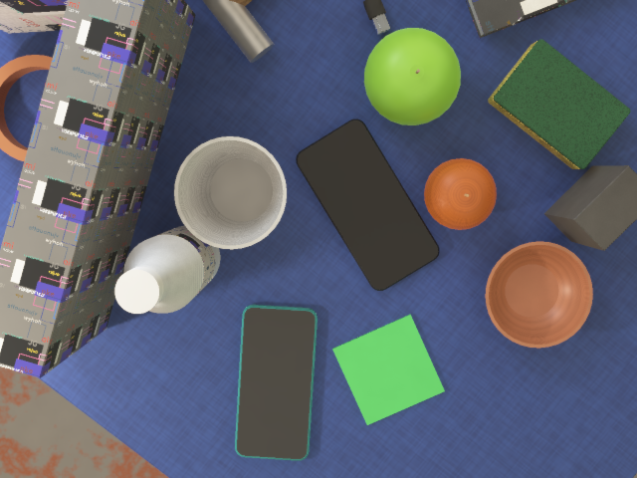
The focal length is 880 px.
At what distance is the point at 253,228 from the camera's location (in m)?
0.76

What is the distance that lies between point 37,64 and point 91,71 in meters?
0.20

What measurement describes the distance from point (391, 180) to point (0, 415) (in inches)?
38.44

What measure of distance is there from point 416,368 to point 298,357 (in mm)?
112

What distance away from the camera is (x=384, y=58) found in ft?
2.41

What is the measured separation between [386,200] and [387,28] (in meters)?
0.15

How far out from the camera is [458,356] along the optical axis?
2.701 ft

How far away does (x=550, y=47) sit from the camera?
77.0cm

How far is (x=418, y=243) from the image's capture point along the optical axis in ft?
2.65

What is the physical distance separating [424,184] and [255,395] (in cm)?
25.2

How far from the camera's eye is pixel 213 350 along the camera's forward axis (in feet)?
2.70

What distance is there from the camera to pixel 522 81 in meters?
0.77

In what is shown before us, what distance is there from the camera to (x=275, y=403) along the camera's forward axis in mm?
819

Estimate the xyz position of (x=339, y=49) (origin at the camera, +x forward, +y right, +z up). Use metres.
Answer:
(0.801, 0.020, 0.173)

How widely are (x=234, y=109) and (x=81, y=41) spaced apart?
0.716 feet

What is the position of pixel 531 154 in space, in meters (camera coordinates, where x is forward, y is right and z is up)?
(0.809, 0.197, 0.077)

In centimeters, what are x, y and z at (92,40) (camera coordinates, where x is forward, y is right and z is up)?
(60.6, -15.7, 13.8)

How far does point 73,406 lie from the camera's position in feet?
4.85
